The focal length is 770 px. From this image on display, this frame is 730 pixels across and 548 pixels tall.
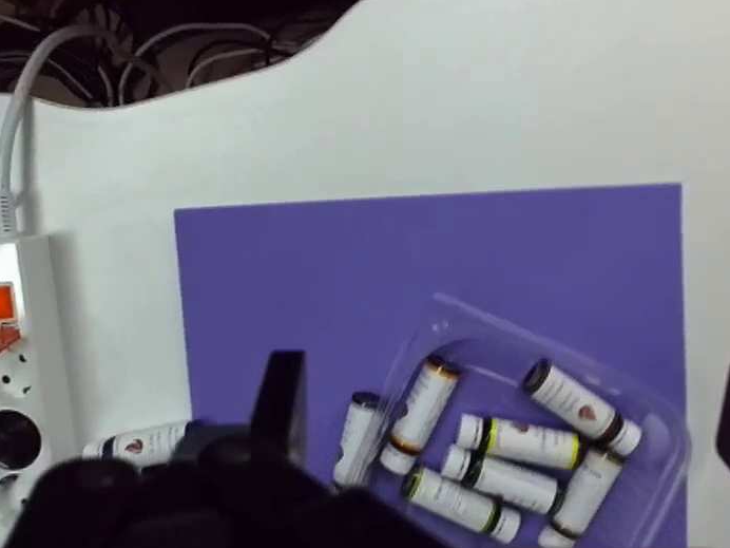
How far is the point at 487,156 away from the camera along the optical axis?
49.3cm

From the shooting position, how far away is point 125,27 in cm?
123.5

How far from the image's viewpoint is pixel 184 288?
1.675 ft

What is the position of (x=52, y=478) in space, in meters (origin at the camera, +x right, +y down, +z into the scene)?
(-0.043, 0.028, 0.106)

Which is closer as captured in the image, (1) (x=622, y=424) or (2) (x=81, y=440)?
(1) (x=622, y=424)

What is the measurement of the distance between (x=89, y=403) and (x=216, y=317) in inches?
4.24

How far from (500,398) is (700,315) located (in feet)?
0.46

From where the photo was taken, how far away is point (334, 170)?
1.636 ft

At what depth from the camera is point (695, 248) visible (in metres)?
0.49

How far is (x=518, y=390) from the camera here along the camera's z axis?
19.85 inches

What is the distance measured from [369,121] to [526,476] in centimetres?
24.7

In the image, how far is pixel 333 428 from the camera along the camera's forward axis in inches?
20.31

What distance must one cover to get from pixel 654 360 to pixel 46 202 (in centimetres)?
40.9

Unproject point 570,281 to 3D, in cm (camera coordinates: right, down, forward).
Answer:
(13.2, 0.5, 49.7)

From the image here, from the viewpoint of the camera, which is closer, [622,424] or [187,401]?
[622,424]

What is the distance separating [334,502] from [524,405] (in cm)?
42.7

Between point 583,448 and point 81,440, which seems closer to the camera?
point 583,448

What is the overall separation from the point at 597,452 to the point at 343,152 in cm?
25.0

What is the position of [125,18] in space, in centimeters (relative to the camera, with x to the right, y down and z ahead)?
(-37.7, -40.1, 123.4)

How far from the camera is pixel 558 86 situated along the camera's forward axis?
48.8cm

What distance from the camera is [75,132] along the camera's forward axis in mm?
505
